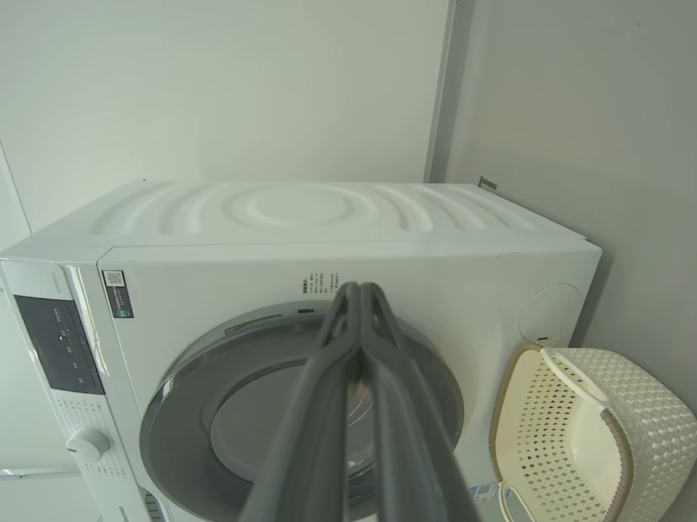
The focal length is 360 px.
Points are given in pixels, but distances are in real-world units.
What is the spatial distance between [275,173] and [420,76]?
17.05 inches

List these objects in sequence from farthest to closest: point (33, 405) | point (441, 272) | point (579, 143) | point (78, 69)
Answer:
point (33, 405)
point (78, 69)
point (579, 143)
point (441, 272)

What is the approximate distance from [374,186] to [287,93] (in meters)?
0.364

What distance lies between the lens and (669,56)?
1.393 ft

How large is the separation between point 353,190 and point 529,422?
1.556ft

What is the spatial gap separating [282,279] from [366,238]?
11.9 centimetres

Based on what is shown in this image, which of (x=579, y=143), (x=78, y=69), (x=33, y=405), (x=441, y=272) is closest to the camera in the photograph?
(x=441, y=272)

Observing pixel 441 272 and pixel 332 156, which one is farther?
pixel 332 156

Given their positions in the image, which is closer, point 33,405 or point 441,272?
point 441,272

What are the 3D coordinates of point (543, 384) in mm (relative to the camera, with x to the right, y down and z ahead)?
(289, 184, 527)

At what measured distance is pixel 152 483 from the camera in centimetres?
52.0

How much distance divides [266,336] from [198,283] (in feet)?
0.322

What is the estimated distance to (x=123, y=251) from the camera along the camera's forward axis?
15.58 inches

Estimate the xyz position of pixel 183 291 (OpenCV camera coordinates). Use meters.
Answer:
(-0.189, 0.035, 0.406)

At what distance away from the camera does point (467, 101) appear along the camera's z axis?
89.8 centimetres

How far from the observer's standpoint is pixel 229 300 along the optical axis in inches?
16.59

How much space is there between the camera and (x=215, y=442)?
518mm

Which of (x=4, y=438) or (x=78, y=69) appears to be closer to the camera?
(x=78, y=69)

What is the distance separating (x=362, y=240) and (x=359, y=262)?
4.2 cm

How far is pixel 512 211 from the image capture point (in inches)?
23.36

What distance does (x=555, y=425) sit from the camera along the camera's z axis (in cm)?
56.0

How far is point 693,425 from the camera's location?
0.376 metres

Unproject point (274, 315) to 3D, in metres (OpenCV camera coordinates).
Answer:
(-0.091, 0.067, 0.439)
